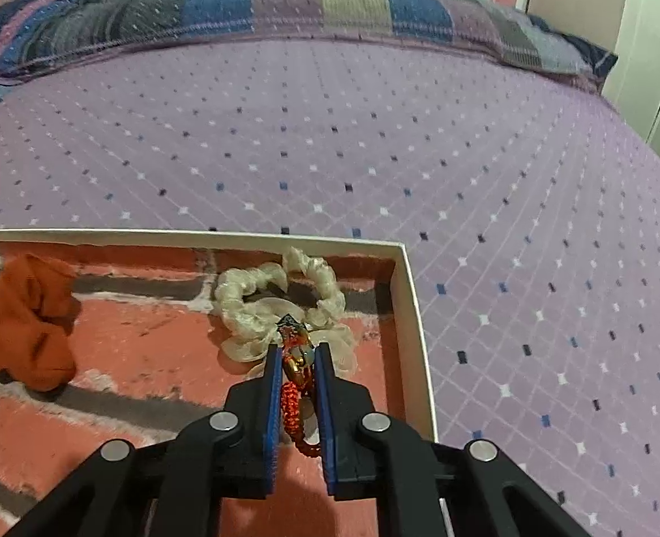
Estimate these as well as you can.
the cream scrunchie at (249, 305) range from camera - 18.3 cm
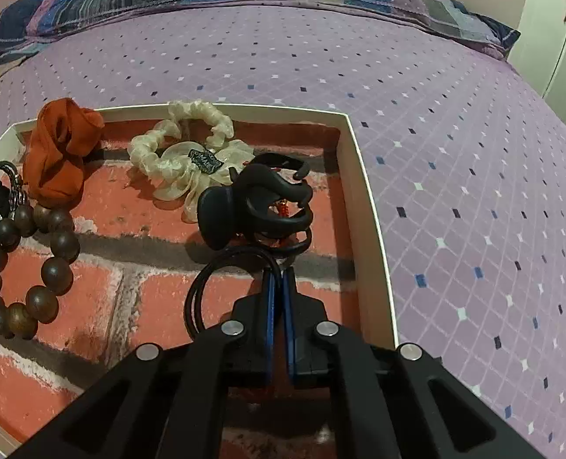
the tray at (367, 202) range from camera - 13.3 cm
